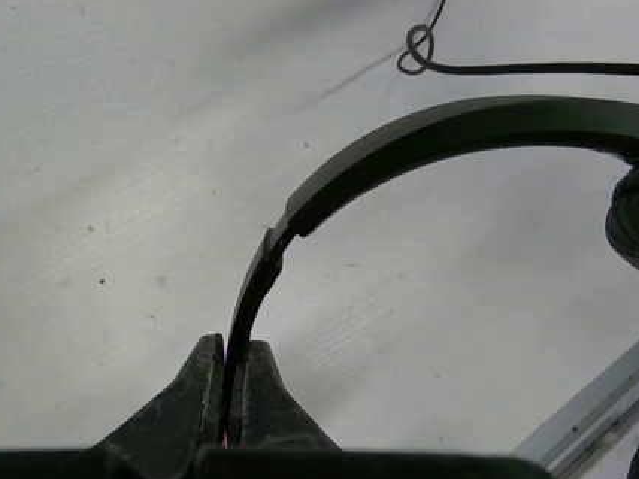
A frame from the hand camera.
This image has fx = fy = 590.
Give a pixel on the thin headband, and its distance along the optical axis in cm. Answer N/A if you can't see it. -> (465, 126), 11.2 cm
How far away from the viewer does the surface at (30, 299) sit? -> 27.5 cm
